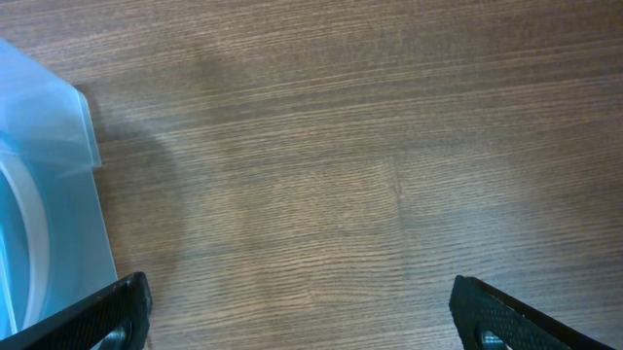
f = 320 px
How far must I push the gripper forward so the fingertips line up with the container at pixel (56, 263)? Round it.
Approx. 3 in
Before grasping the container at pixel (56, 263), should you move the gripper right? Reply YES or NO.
NO
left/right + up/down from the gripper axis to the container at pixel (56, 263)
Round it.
Left 6 in and down 2 in
